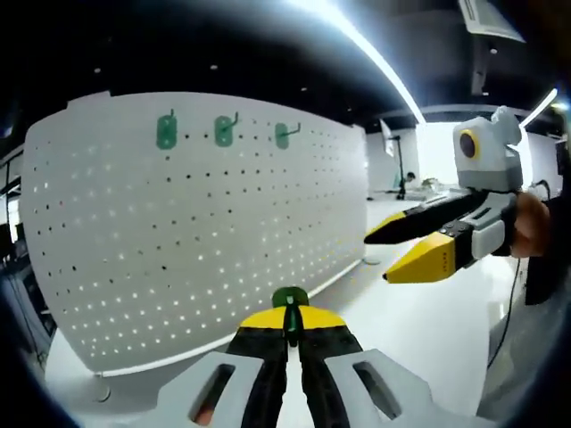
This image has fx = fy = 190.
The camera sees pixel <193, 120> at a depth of 19.4 cm.
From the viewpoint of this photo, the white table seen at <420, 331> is 21.1 cm away.
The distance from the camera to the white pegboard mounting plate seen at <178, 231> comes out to 20.1 cm.
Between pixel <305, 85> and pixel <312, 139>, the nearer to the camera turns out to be pixel <312, 139>.
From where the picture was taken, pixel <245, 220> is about 26.4 cm away.
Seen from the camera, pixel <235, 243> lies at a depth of 25.5 cm.
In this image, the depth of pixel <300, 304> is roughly 11.3 cm.
